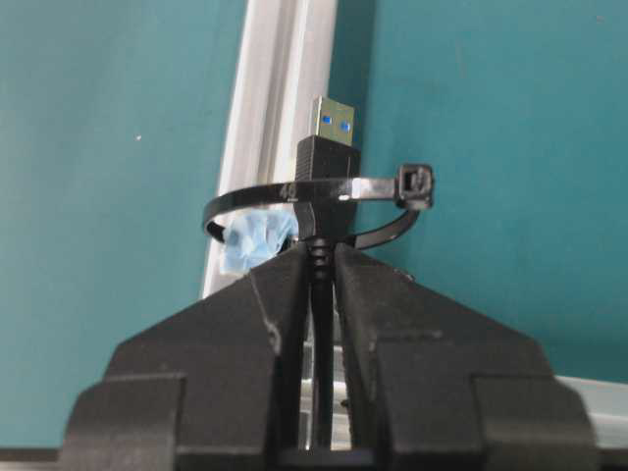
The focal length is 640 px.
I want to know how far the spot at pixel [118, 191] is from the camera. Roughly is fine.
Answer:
0.21 m from the camera.
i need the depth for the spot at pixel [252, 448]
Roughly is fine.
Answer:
About 0.06 m.
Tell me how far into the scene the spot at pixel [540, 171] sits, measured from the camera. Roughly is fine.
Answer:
That's 0.25 m.
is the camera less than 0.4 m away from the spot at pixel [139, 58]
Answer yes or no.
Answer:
Yes
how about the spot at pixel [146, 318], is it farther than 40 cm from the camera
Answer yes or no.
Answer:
No
